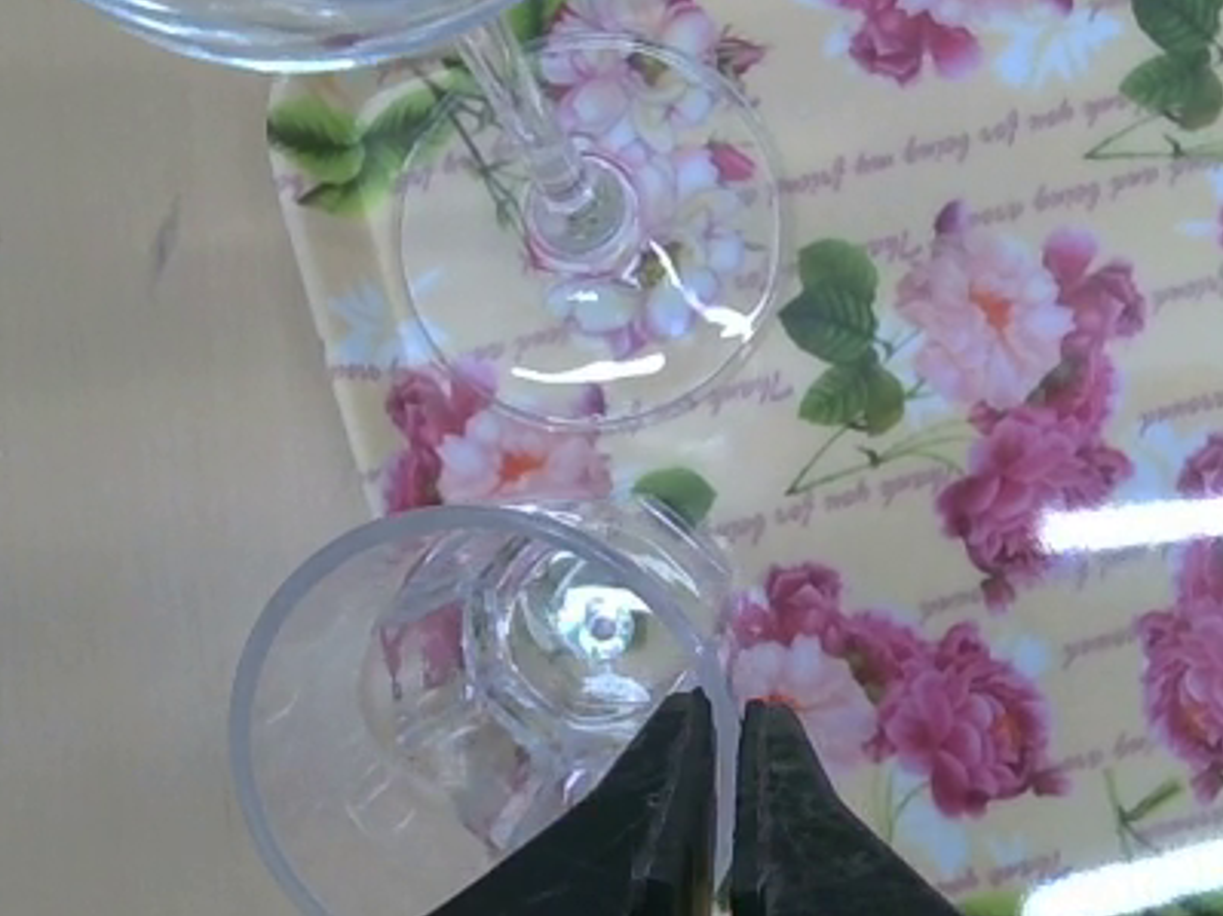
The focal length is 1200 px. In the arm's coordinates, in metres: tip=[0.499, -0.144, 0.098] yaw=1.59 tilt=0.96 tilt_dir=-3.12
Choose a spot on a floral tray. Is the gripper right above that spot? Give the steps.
Floral tray: pixel (1215, 479)
Spot straight below the gripper: (744, 703)
Gap right in the image ≈ 0.088 m
Gap up in the image ≈ 0.041 m
Image right, in the arm's axes = (cos(yaw), sin(yaw)) = (cos(1.59), sin(1.59)) = (-0.019, 1.000)
Image up, in the arm's axes = (-sin(yaw), cos(yaw)) = (-1.000, -0.019)
Move = gap right × image right + gap up × image up = 0.088 × (-0.019, 1.000) + 0.041 × (-1.000, -0.019) = (-0.043, 0.087) m
Target = tip + move = (0.499, -0.144) + (-0.043, 0.087) = (0.456, -0.057) m
Distance to move = √((-0.043)² + 0.087²) = 0.097 m
Lined up (within 0.02 m)? 0.097 ≥ 0.02, so no
